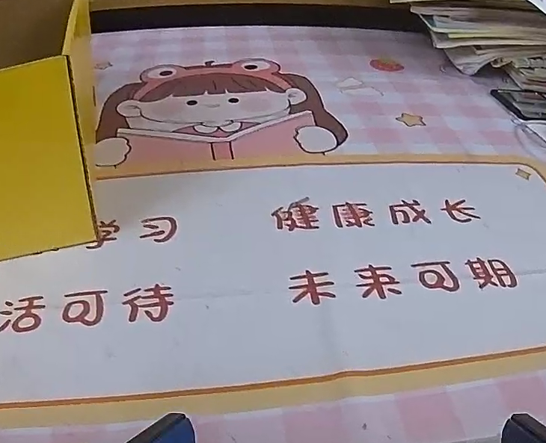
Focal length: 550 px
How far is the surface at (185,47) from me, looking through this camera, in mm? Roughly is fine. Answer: ~615 mm.
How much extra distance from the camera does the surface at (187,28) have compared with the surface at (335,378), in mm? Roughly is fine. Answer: ~428 mm.
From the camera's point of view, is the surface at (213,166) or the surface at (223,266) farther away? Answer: The surface at (213,166).
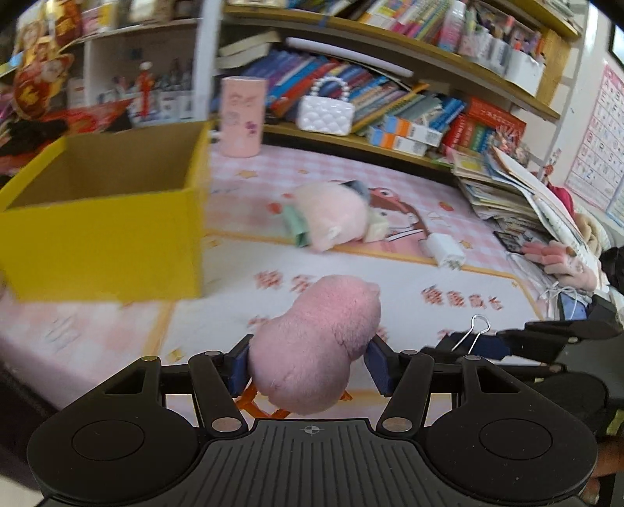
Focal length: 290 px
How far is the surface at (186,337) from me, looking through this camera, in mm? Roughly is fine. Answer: ~235 mm.
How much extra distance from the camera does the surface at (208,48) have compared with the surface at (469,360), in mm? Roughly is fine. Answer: ~381 mm.
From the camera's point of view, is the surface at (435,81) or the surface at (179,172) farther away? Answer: The surface at (435,81).
